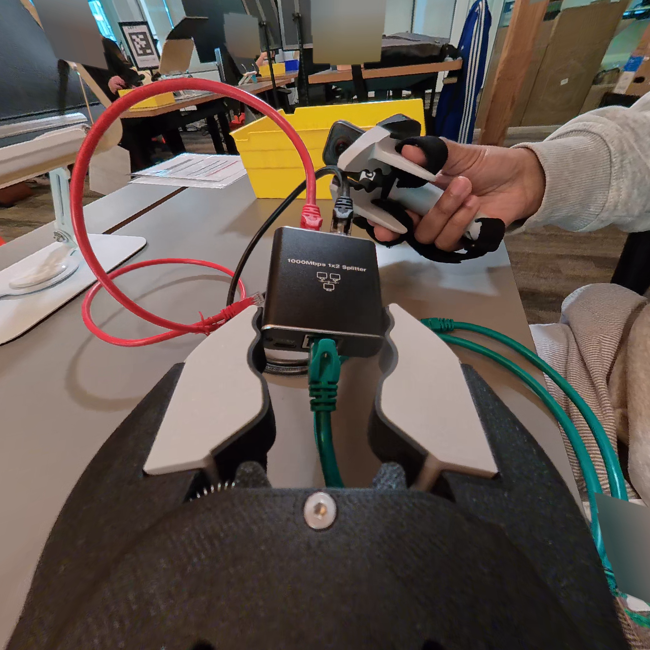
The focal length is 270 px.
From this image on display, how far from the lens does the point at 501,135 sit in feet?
7.471

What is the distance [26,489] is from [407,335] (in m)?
0.255

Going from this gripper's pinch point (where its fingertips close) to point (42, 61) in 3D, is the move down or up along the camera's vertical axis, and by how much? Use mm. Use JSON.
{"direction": "up", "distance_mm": 269}

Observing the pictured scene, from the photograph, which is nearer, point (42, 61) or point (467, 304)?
point (467, 304)

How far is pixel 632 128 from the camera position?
0.233 meters

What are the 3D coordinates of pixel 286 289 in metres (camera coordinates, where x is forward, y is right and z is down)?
(0.116, -0.016, -0.015)

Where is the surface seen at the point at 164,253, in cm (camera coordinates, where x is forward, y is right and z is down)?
(38.3, -22.5, -10.0)

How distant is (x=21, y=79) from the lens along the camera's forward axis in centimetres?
27.1

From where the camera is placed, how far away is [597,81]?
305.3 cm

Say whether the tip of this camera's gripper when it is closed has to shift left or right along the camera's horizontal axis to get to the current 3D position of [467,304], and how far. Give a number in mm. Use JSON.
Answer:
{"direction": "right", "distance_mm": 136}

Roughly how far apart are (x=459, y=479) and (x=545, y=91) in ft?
15.964

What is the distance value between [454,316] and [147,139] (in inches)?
111.76

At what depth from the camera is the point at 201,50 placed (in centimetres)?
466.6

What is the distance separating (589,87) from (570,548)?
196.99 inches

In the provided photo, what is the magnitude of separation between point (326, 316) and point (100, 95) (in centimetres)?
44.8

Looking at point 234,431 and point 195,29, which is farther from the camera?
point 195,29

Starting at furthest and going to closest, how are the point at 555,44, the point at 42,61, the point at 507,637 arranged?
the point at 555,44, the point at 42,61, the point at 507,637

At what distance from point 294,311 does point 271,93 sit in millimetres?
4054

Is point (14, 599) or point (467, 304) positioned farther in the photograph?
point (467, 304)

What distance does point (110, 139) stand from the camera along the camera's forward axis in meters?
0.338

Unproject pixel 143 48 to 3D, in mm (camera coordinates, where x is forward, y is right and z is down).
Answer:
(2492, -1660, -2529)

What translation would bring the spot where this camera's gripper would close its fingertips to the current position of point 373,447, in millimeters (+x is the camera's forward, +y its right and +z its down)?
(-67, 15, 44)

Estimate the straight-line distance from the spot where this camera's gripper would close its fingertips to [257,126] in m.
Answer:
0.508

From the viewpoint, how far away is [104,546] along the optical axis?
0.049 meters

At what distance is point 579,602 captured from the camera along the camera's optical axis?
4.3 cm

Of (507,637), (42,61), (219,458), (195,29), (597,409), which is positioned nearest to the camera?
(507,637)

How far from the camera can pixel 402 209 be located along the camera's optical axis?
0.240 metres
